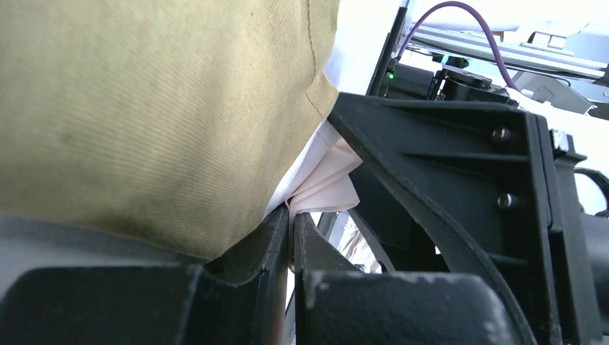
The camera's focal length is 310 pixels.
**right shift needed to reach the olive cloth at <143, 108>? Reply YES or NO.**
NO

